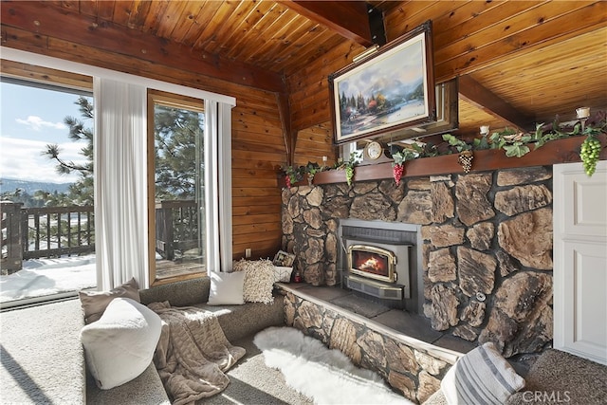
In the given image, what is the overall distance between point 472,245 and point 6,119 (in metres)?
3.66

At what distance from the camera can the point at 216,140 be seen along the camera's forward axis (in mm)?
2975

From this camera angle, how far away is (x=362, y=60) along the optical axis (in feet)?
7.30

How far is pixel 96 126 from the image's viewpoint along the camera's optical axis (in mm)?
2334

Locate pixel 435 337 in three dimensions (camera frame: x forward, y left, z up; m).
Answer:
(1.89, -0.93, -0.95)

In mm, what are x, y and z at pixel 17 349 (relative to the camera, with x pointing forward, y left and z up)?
(1394, 1489, -765)

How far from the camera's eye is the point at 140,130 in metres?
2.57

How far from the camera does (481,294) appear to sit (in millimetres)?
1753

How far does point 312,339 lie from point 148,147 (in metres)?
2.45

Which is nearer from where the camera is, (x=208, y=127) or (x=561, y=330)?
(x=561, y=330)

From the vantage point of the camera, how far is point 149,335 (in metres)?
1.62

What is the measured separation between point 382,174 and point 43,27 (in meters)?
3.06

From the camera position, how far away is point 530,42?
1.59m

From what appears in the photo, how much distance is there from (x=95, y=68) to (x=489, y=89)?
10.6ft

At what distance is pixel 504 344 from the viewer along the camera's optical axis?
5.37ft

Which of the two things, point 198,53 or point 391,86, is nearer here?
point 391,86

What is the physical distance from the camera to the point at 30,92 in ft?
7.28

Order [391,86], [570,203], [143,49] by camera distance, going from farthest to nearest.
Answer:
[143,49]
[391,86]
[570,203]

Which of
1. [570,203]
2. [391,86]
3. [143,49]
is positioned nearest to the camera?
[570,203]

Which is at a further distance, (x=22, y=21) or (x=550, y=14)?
(x=22, y=21)

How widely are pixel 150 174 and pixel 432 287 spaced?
8.92ft

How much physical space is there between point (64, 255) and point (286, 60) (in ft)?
9.78

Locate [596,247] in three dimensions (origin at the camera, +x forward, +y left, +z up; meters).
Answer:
(1.38, -1.50, -0.23)
